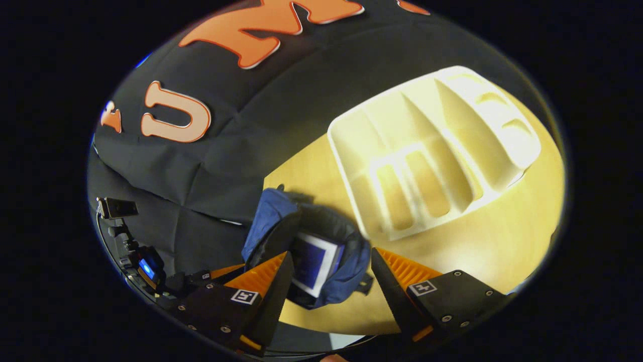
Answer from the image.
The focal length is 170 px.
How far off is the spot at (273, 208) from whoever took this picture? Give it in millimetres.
That's 419 millimetres.

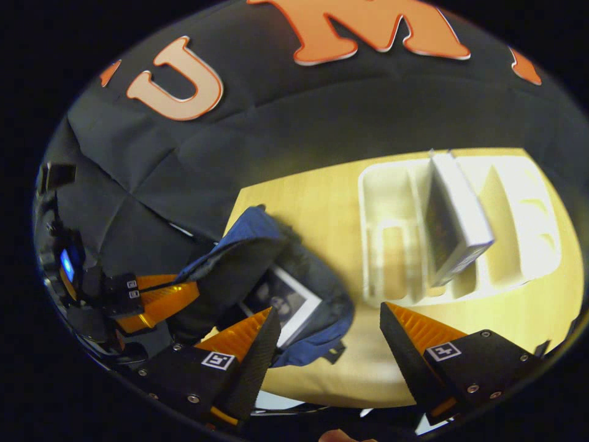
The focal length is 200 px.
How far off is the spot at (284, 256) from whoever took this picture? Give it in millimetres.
That's 440 millimetres.

